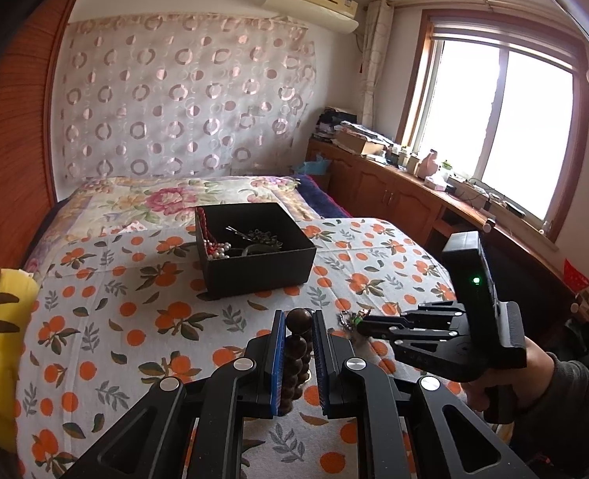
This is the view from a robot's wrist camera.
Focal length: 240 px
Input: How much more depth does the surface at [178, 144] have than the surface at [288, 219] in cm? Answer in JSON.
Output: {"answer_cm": 142.2}
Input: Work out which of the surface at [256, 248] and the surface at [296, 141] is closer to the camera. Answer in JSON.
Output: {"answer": "surface at [256, 248]"}
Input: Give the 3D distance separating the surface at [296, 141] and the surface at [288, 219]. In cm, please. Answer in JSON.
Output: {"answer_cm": 210.2}
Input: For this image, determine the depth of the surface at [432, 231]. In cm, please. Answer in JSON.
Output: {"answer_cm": 129.6}
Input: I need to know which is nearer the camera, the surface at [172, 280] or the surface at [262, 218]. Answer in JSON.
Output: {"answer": "surface at [172, 280]"}
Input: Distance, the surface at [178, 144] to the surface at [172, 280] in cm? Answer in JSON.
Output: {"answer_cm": 191.2}
